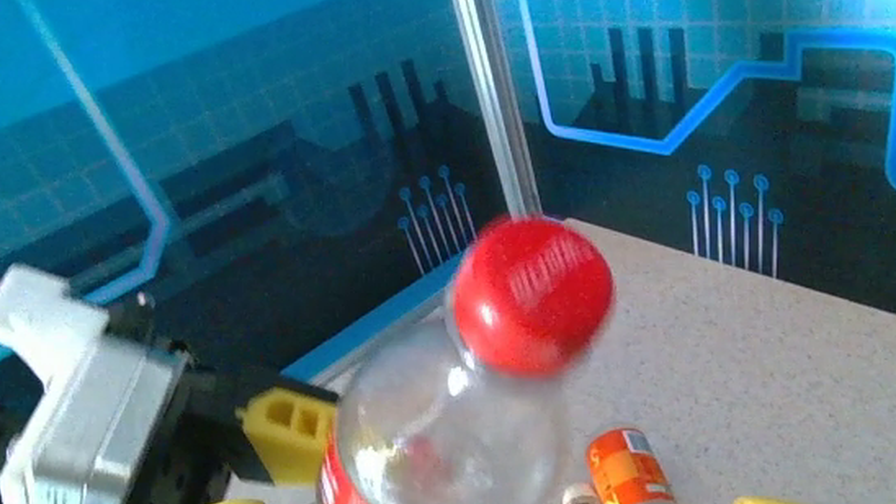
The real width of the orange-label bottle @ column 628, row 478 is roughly 5.7 centimeters.
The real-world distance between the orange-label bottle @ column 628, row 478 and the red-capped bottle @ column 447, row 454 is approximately 40.5 centimeters.
